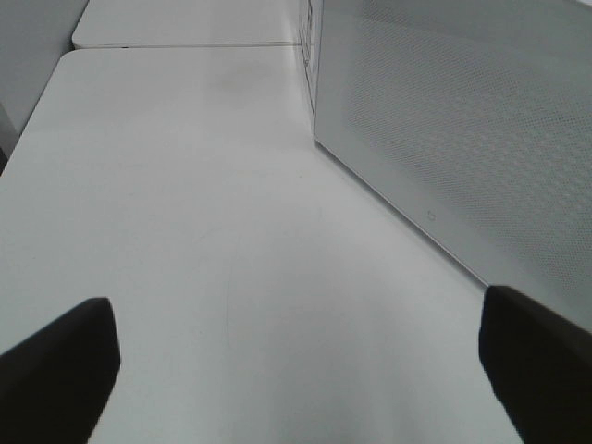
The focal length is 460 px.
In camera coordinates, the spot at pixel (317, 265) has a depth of 43.0 cm.
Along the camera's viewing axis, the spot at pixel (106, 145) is 54.2 cm out.
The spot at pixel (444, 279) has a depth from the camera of 42.2 cm.
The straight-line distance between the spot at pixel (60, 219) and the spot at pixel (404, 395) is 36.4 cm.
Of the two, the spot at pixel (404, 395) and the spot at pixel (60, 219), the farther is the spot at pixel (60, 219).
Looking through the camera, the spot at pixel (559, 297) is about 34.8 cm away.
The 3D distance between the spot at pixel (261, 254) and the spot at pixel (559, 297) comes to 25.0 cm.
